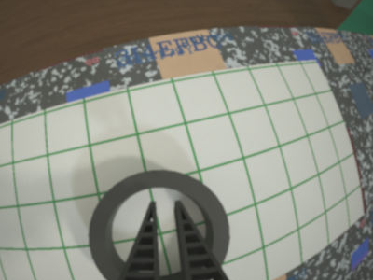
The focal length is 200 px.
- Which is at a greater distance from the camera, the point at x=137, y=142 or the point at x=151, y=25?
- the point at x=151, y=25
- Could you estimate how far the point at x=109, y=213 is from the camera?
- 4.9 inches
- How far does the camera sit from the point at x=48, y=46?
- 36.9 inches
- Where along the depth axis is the point at x=167, y=218, counting from the camera?
- 6.0 inches
- distance from camera to the point at x=242, y=5?
- 48.9 inches
- How far away from the viewer does the point at x=64, y=188 sit?
- 5.7 inches
- Tell me how far it is between the point at x=242, y=5 and the point at x=151, y=25.
- 28.9 inches
